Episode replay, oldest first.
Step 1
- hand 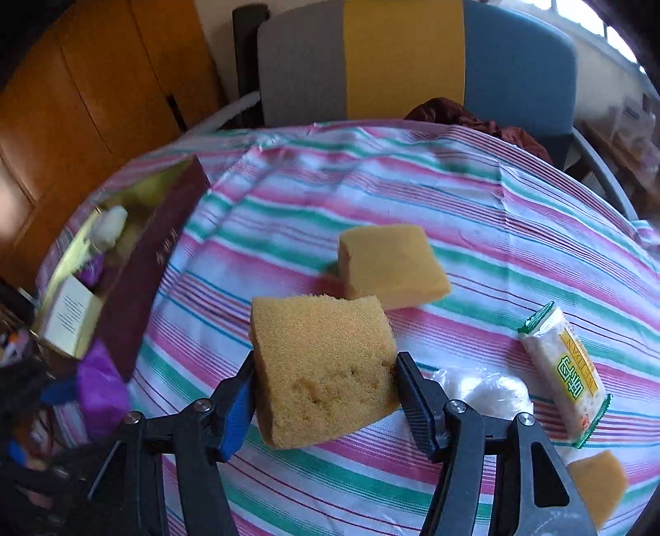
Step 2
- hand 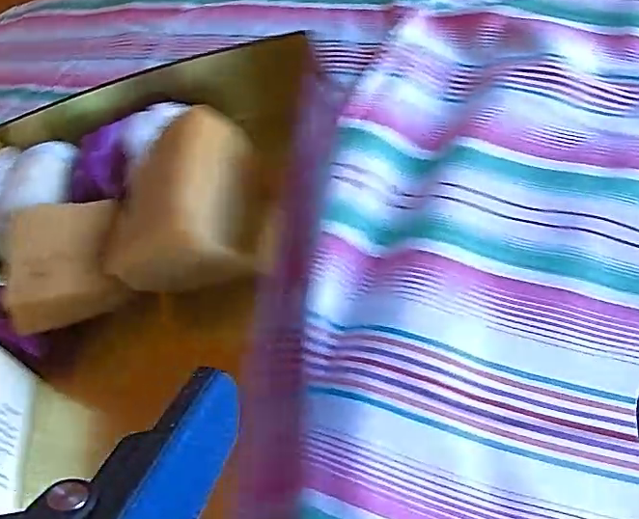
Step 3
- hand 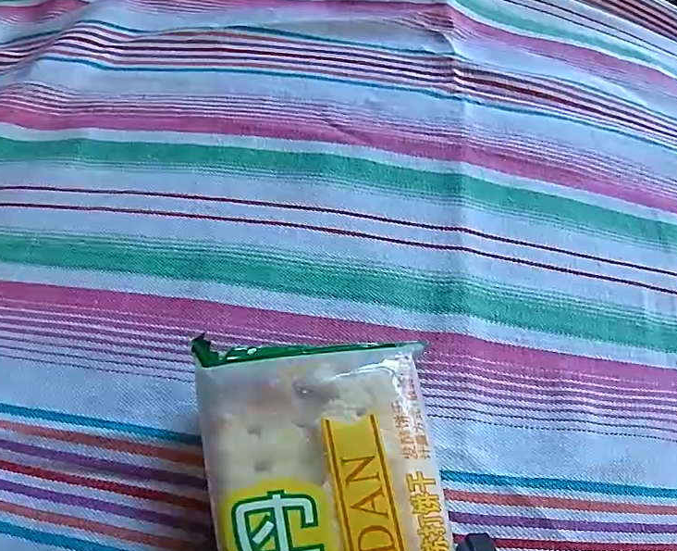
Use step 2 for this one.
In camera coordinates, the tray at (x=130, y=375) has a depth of 27.9 centimeters.
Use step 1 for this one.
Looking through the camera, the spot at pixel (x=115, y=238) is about 29.4 centimeters away.
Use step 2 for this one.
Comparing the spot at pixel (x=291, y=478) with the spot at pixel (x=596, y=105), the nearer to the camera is the spot at pixel (x=291, y=478).
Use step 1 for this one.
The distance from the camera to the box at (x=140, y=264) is 18.2 centimeters.
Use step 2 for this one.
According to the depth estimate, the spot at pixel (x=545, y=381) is 20.9 centimeters from the camera.
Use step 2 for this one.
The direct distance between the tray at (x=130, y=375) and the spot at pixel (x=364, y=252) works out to 13.0 centimeters.
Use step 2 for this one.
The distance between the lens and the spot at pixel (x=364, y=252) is 27.9 centimeters.
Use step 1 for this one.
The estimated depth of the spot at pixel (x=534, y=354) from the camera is 12.5 centimeters.
